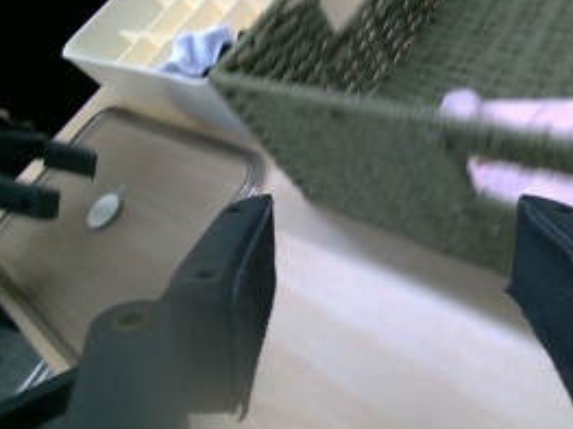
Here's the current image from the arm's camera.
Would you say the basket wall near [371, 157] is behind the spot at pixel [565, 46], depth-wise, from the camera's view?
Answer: no
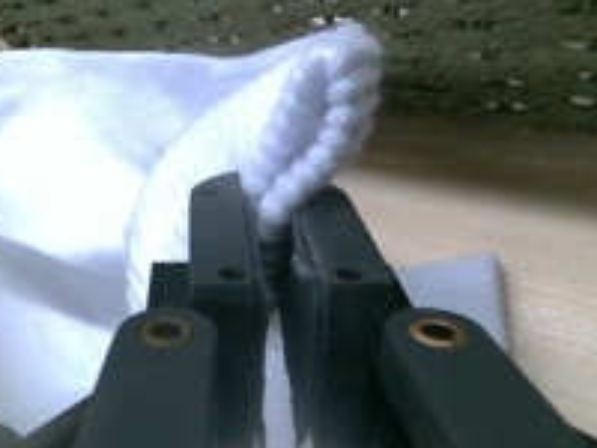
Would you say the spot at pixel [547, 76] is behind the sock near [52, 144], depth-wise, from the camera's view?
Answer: no
